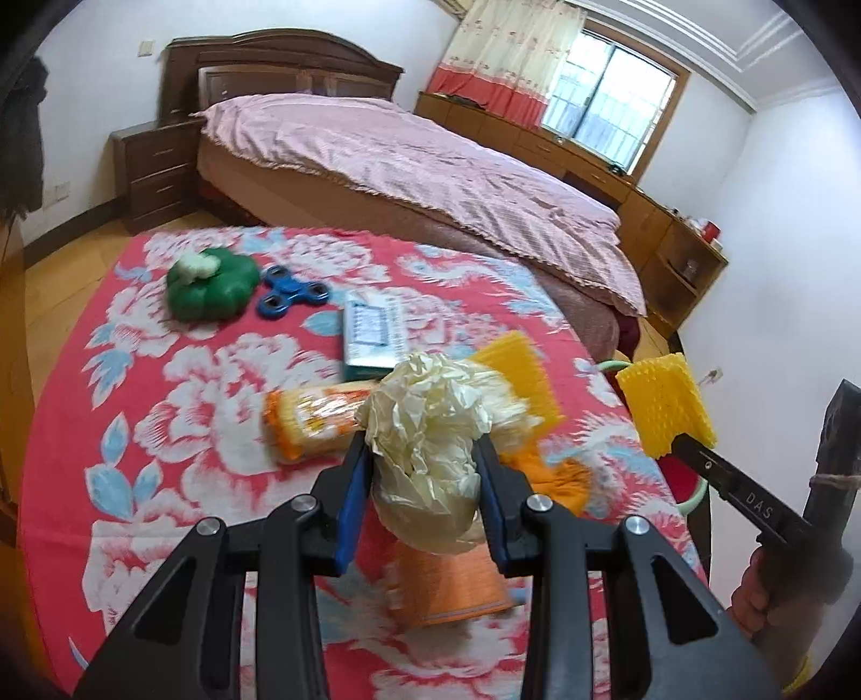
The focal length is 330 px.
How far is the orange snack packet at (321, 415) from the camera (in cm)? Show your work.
Real span ≈ 4.2 cm
Endpoints: (318, 386), (327, 454)
Apparent span = √((327 − 318)² + (454 − 386)²) = 69 px
Depth = focal length × real span / apparent span = 330 × 4.2 / 69 = 20.1 cm
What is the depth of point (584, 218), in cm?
120.3
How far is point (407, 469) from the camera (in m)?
0.095
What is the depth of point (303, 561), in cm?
5.8
